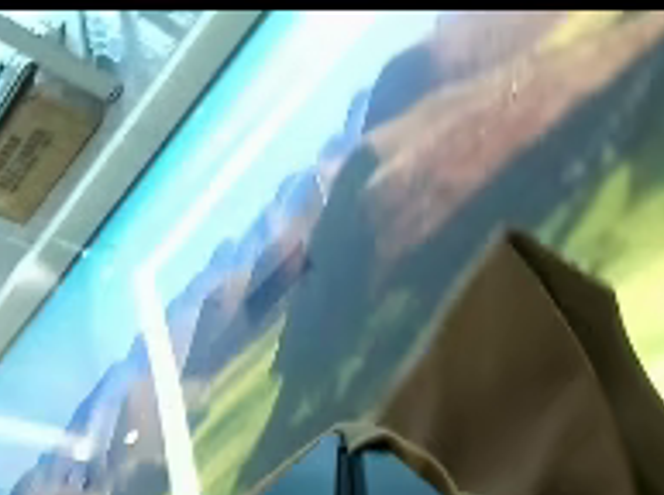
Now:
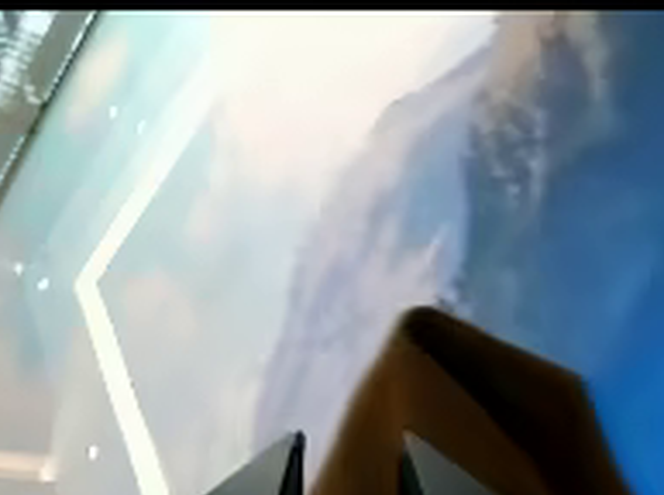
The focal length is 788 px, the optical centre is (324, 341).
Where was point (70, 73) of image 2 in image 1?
[216, 84]
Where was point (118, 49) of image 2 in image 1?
[263, 69]
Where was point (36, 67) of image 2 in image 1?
[188, 76]
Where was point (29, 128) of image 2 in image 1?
[174, 125]
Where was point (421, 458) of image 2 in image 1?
on the gripper
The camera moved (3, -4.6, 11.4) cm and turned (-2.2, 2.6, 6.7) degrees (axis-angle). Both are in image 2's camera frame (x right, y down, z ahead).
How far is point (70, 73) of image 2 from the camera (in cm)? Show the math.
In image 1: (216, 84)
Lens distortion: small
Corrected for the turn = (216, 84) rotated by (2.2, -2.6, -6.7) degrees = (146, 65)
Shift in x = 146 - 70 = 76 px
Pixels from centre = 146 - 324 = -178 px
Depth = (focal length · move right - pixels from centre · move ahead) / shift = (788 · 3 - (-178) · 11.4) / 76 = (2364 - (-2029.2)) / 76 = 4393.2 / 76 = 57.8 cm
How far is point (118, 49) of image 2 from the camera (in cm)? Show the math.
In image 1: (263, 69)
Lens distortion: small
Corrected for the turn = (263, 69) rotated by (2.2, -2.6, -6.7) degrees = (192, 44)
Shift in x = 192 - 118 = 74 px
Pixels from centre = 192 - 324 = -132 px
Depth = (focal length · move right - pixels from centre · move ahead) / shift = (788 · 3 - (-132) · 11.4) / 74 = (2364 - (-1504.8)) / 74 = 3868.8 / 74 = 52.3 cm
